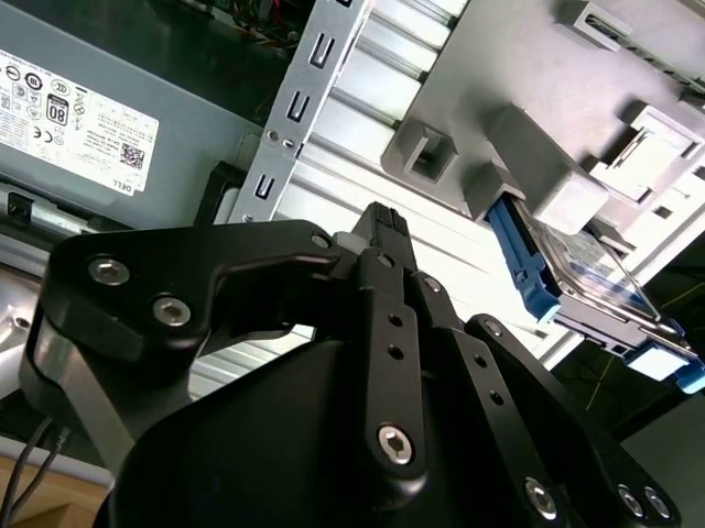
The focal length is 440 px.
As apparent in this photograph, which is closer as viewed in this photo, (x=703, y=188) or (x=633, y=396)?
(x=703, y=188)

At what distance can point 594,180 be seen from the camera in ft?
0.697

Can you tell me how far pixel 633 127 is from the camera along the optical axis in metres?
0.313

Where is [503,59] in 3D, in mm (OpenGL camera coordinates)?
(108, 143, -306)

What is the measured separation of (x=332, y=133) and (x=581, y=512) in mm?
310

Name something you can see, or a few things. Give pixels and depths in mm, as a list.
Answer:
- disk (589, 288): 247 mm

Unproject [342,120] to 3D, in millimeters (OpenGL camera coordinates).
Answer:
(-7, 111, -341)

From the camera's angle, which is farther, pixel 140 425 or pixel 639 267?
pixel 639 267

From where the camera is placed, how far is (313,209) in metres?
0.386

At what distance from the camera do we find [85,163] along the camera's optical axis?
200 mm

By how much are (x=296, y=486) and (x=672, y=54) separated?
1.208 feet

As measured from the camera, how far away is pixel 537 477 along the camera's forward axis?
0.228 feet

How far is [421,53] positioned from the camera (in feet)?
1.022

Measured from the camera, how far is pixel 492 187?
1.072ft

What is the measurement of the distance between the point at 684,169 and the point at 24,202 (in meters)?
0.439

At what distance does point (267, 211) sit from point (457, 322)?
0.108m

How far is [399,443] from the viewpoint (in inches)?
2.58

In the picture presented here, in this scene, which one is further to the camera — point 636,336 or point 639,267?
point 639,267
